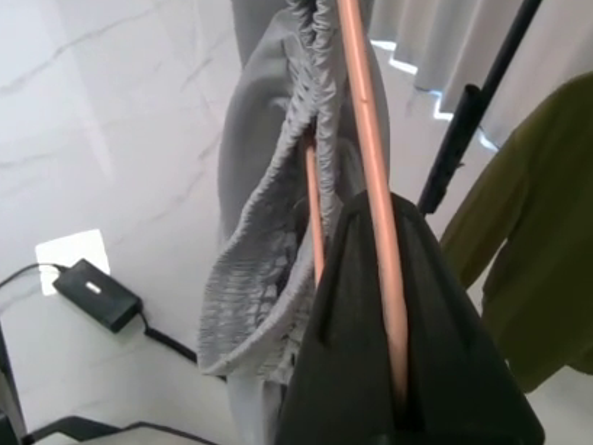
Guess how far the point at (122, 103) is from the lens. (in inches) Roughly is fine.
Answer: 65 inches.
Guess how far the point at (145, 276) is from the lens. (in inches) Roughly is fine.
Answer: 51 inches.
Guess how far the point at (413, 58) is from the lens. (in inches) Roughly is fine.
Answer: 73 inches.
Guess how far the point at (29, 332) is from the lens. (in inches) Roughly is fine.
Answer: 46 inches.
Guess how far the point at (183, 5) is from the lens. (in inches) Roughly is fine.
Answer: 80 inches.
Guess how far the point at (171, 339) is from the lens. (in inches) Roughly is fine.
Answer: 47 inches.
